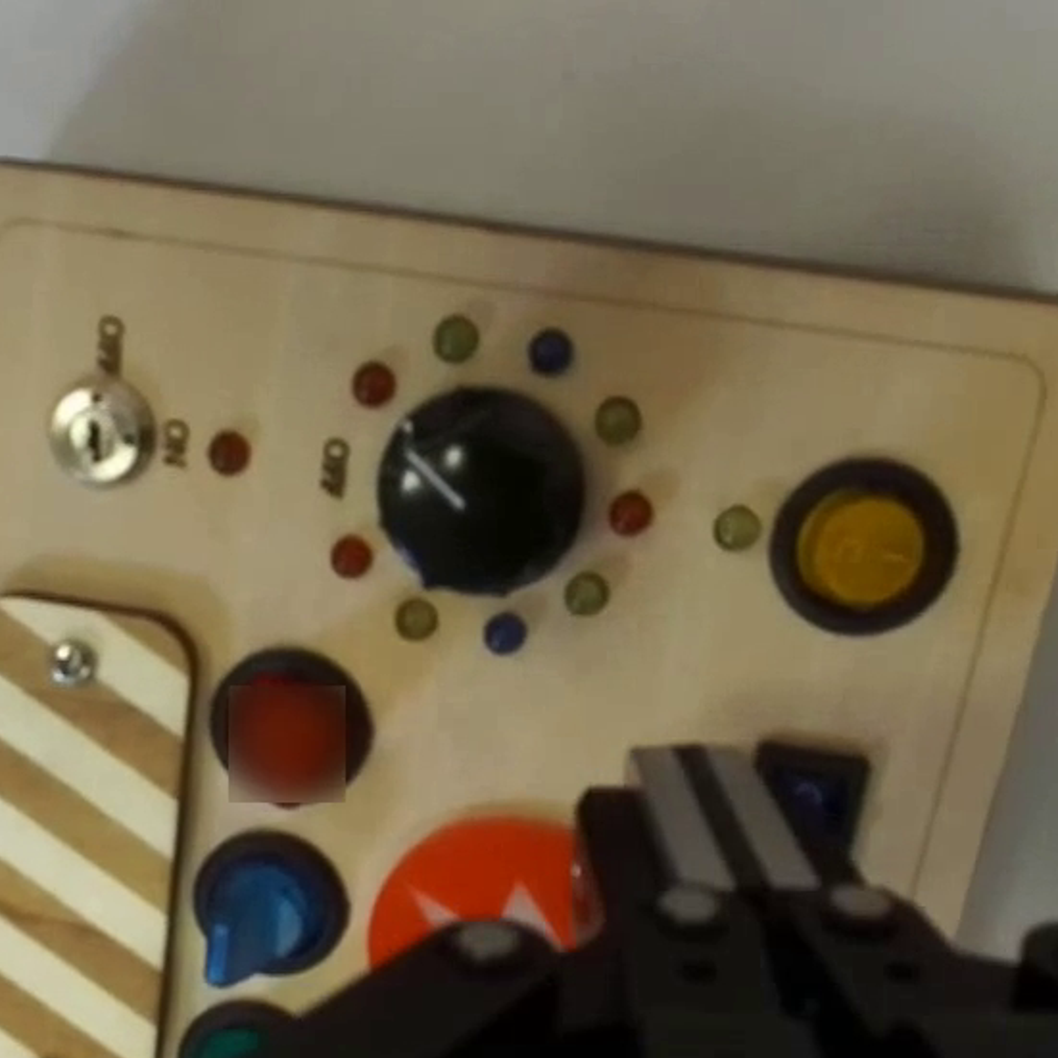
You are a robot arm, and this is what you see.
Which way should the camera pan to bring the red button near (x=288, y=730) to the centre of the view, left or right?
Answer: left
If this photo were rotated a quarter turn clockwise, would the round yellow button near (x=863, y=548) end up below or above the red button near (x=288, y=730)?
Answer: below
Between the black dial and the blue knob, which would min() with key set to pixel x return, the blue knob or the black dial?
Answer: the blue knob
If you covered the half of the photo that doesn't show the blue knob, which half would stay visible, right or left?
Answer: left
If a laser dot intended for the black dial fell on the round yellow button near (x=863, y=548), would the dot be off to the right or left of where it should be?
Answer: right
